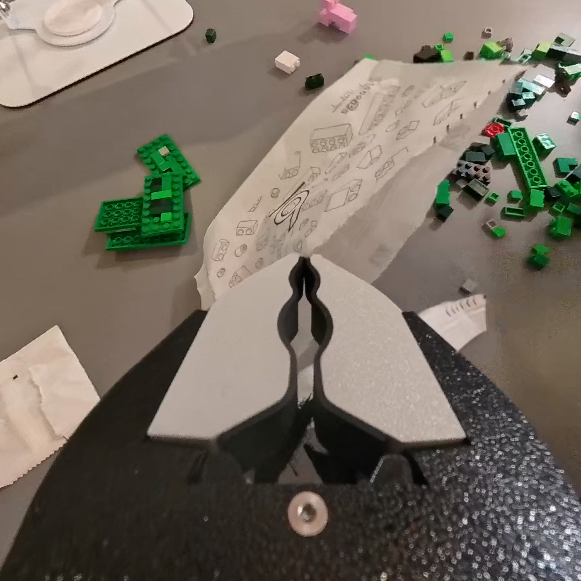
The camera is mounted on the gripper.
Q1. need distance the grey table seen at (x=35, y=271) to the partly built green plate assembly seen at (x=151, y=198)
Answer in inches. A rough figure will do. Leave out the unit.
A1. 4

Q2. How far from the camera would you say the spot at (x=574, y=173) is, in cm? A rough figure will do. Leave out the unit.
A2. 26

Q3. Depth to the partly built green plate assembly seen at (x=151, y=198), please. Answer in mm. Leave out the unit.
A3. 276

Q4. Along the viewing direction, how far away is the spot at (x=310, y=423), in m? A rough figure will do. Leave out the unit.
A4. 0.23

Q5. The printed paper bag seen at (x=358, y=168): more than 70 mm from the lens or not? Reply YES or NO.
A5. YES

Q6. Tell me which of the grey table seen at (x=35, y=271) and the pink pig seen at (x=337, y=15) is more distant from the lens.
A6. pink pig

